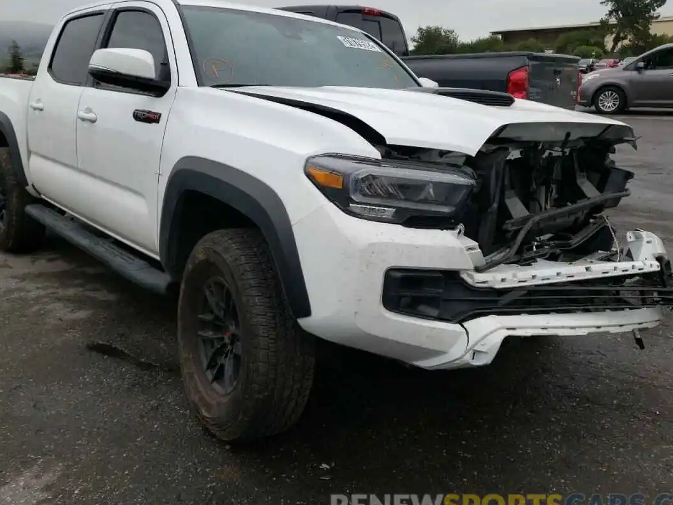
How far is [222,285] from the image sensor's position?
2.69 metres

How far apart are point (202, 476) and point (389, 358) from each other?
83 centimetres

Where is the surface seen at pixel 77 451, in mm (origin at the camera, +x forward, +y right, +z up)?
(2668, -1009, -772)

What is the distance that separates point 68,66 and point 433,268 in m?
3.22

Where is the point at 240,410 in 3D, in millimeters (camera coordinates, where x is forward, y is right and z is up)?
(2492, -350, -576)

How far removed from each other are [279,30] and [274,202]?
67.9 inches

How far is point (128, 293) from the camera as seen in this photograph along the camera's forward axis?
449 centimetres

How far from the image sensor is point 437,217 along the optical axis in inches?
88.7

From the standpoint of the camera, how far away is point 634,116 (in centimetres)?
1620

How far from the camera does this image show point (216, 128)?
8.88ft

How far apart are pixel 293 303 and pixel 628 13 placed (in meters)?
82.1

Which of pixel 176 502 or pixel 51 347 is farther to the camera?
pixel 51 347

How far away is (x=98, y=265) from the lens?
512 cm

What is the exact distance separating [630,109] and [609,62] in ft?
68.5

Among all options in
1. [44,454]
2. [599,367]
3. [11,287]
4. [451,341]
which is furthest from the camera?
[11,287]

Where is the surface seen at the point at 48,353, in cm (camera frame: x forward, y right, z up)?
(353, -149, -52)

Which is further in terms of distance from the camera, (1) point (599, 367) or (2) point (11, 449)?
(1) point (599, 367)

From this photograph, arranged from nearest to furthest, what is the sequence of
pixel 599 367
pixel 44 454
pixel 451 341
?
1. pixel 451 341
2. pixel 44 454
3. pixel 599 367

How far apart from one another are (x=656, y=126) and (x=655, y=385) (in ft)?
40.3

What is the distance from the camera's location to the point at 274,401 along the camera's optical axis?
7.95ft

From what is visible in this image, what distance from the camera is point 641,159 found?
10.2 m

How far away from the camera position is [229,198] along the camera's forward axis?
2528mm
